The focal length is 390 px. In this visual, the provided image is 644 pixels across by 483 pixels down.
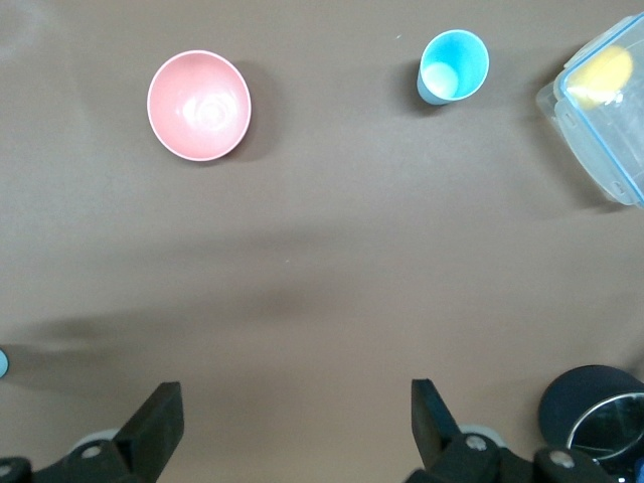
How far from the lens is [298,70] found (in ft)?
1.72

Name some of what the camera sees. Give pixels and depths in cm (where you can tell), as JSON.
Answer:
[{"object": "clear container", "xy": [604, 101]}, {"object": "pink bowl", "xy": [198, 105], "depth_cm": 52.9}, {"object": "black pot", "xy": [598, 414], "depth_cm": 51.7}]

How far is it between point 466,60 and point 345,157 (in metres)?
0.19

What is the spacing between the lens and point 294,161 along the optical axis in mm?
543

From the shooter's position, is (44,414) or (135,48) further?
(44,414)

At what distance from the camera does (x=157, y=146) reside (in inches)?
21.72

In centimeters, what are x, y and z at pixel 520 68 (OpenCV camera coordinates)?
(25.8, -22.9, 50.7)

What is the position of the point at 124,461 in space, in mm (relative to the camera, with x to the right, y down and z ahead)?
(-54, 59, 104)

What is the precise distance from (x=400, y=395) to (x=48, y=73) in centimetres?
69.2

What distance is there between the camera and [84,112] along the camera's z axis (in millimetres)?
551

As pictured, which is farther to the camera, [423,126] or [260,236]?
[260,236]

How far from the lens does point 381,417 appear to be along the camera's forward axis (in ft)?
1.95

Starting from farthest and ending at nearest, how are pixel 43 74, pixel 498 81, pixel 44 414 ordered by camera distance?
pixel 44 414 → pixel 43 74 → pixel 498 81

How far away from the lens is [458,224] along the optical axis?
0.54 meters

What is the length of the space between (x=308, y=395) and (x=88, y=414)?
0.36m

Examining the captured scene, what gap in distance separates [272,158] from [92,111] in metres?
0.27

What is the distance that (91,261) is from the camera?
23.01 inches

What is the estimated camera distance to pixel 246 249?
1.857ft
